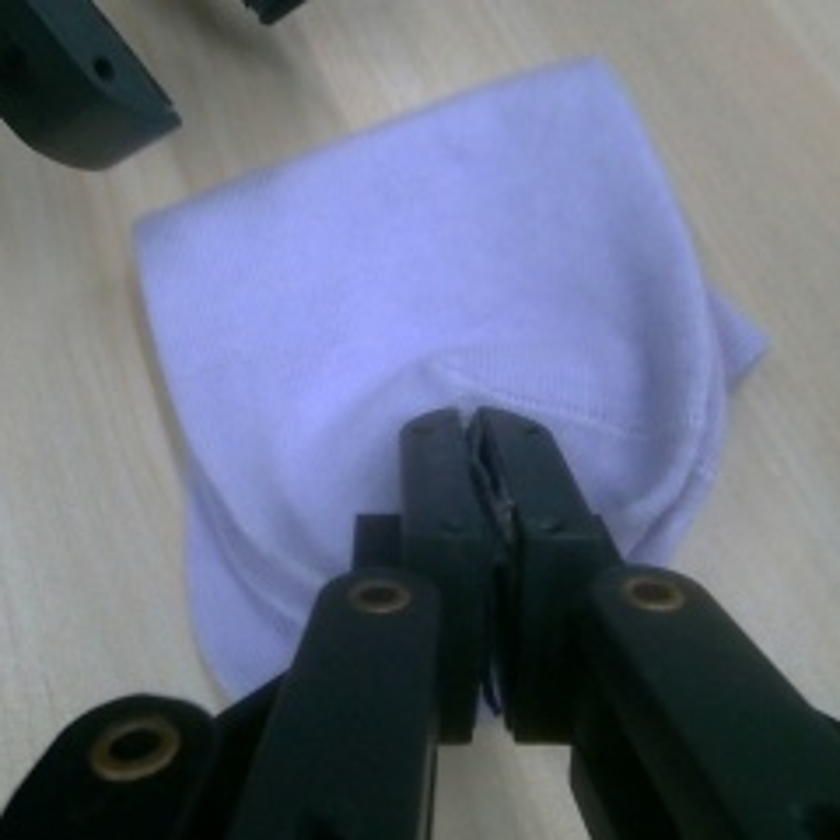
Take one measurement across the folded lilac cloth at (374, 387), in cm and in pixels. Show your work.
Actual span ≈ 7.5 cm
Edge pixels: (185, 448), (705, 283)
Apparent span = √((705 − 185)² + (448 − 283)²) = 546 px
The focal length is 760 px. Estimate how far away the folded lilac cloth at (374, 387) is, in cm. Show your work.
Distance = focal length × actual span / apparent span = 760 × 7.5 / 546 = 10.4 cm
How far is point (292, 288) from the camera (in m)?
0.113
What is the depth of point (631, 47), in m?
0.156
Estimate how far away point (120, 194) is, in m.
0.149
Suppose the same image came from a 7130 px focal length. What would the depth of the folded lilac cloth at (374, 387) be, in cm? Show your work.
Distance = focal length × actual span / apparent span = 7130 × 7.5 / 546 = 97.9 cm
